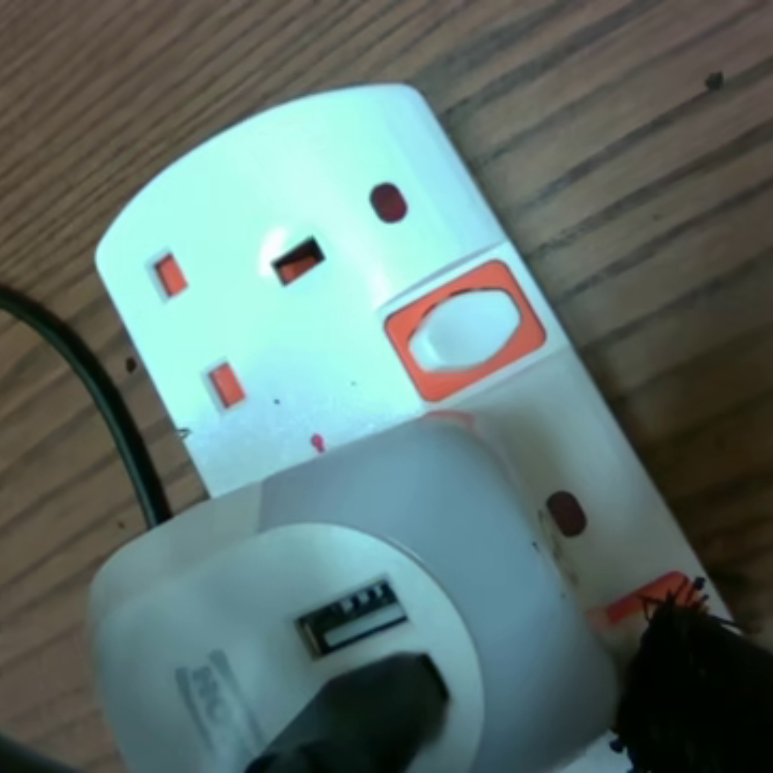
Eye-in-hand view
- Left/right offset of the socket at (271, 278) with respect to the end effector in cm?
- left by 0.6 cm
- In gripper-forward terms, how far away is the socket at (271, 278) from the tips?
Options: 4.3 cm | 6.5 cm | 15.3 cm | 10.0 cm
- 4.3 cm
